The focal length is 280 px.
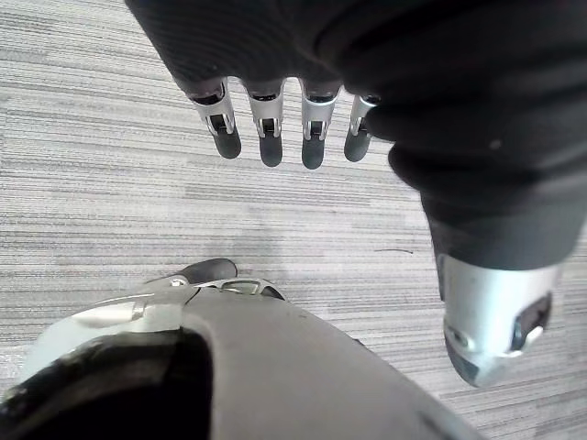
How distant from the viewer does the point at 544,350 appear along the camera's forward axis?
30.85 inches

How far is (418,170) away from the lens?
70 millimetres

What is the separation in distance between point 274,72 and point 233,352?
0.102 meters

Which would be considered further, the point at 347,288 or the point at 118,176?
the point at 347,288

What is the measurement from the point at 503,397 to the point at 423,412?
0.909 metres

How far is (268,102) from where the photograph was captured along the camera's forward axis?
0.130 meters

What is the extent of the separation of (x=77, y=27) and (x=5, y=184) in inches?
12.58

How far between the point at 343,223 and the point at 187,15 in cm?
58.1

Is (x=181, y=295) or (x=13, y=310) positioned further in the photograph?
(x=13, y=310)

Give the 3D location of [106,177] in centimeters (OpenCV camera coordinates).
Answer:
(-36.5, -9.5, 52.2)

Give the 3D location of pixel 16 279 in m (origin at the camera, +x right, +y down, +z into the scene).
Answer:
(-0.500, 0.090, 0.484)

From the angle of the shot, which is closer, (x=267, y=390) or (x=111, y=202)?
(x=267, y=390)

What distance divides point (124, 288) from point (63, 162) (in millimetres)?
253

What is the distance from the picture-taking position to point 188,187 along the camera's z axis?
1.822ft

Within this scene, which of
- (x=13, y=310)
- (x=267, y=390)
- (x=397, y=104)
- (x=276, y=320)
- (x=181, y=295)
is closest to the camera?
(x=397, y=104)

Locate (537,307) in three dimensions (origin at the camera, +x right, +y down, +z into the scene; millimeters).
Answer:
(64, 22, 76)

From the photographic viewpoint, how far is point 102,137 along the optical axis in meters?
0.523

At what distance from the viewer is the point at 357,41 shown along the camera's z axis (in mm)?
57

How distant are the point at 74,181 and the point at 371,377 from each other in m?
0.617

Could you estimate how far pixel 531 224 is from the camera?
2.41 inches

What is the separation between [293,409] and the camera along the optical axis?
0.270 feet

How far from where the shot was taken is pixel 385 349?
0.661 meters

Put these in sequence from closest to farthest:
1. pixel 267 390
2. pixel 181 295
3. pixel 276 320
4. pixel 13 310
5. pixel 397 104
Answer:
pixel 397 104, pixel 267 390, pixel 276 320, pixel 181 295, pixel 13 310
